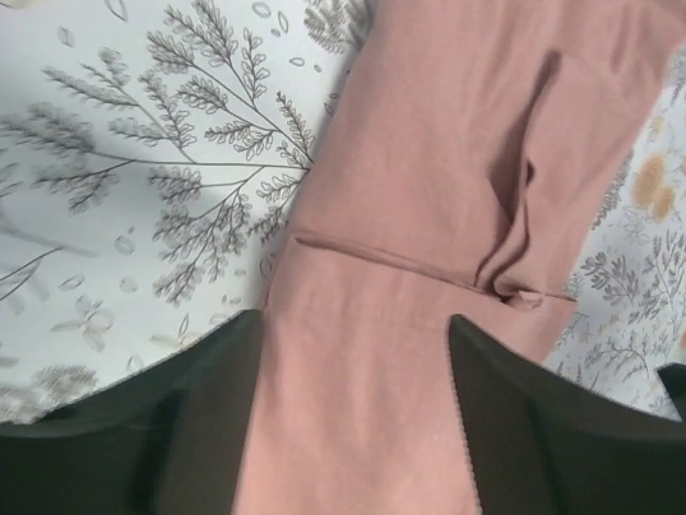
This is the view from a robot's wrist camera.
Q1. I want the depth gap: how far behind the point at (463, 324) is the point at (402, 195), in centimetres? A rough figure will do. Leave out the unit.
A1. 8

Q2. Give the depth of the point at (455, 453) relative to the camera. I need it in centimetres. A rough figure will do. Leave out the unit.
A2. 30

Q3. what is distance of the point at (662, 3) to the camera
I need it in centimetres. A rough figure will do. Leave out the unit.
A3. 29

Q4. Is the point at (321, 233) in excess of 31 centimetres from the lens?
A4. no

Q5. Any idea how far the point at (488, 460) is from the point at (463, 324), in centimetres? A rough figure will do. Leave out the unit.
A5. 4

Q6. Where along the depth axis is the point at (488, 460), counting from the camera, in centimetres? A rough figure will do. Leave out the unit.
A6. 10

